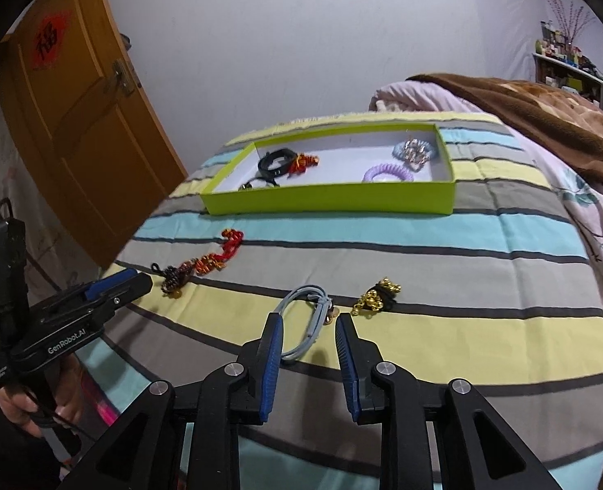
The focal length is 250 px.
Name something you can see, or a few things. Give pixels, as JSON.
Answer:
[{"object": "orange wooden door", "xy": [84, 119]}]

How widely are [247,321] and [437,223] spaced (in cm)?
17.4

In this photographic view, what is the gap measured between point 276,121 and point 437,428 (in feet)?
4.682

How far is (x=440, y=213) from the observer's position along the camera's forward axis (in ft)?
0.645

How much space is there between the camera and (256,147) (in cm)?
38.5

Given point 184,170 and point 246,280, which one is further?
point 184,170

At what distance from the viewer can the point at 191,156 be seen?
52.25 inches

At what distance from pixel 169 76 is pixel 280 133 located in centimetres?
106.6

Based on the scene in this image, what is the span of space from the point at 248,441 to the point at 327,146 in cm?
35.4

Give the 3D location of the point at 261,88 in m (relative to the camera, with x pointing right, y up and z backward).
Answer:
(-0.212, 0.822, -1.124)

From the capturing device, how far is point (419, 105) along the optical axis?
53.1cm

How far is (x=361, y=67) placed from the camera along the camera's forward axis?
109.0 cm

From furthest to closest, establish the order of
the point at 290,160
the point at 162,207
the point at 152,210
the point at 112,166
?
1. the point at 152,210
2. the point at 112,166
3. the point at 162,207
4. the point at 290,160

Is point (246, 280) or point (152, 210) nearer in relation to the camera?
point (246, 280)

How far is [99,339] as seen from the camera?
20.8 centimetres

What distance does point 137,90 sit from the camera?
72.1 centimetres

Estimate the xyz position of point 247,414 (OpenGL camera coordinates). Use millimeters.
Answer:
(-16, -50, -62)

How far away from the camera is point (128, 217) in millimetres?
1155
